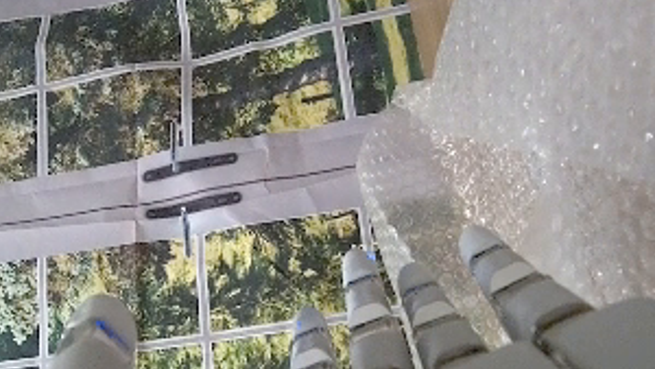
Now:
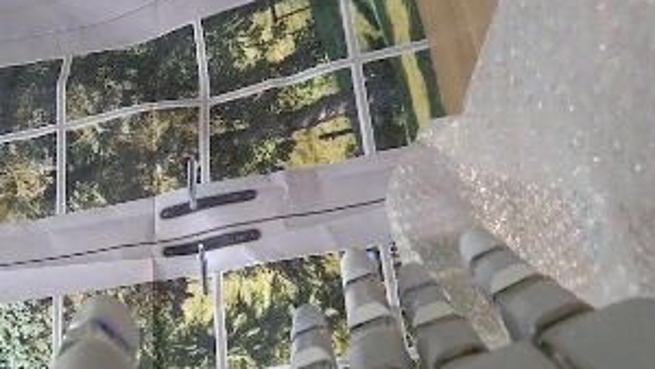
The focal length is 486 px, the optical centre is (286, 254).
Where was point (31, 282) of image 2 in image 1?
[15, 244]
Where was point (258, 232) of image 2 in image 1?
[240, 195]
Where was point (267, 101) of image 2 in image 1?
[249, 64]
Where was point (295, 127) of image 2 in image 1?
[277, 91]
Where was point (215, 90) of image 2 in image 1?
[196, 52]
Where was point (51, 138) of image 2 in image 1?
[31, 99]
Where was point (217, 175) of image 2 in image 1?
[199, 138]
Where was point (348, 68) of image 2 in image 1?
[330, 32]
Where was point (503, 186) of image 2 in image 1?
[471, 149]
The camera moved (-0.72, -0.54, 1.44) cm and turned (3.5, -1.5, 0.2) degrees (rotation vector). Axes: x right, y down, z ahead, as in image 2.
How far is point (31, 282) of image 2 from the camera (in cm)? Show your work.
Same point in image 1: (15, 244)
Lens distortion: small
Corrected for the turn = (15, 244) rotated by (-3.5, 1.5, -0.2) degrees = (31, 275)
Shift in y = 275 − 282 = -7 px, too small to triangulate
Estimated depth ≈ 59.6 cm
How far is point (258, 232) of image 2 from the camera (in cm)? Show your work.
Same point in image 1: (240, 195)
Lens distortion: small
Corrected for the turn = (240, 195) rotated by (-3.5, 1.5, -0.2) degrees = (253, 225)
Shift in y = 225 − 232 = -7 px, too small to triangulate
Estimated depth ≈ 56.4 cm
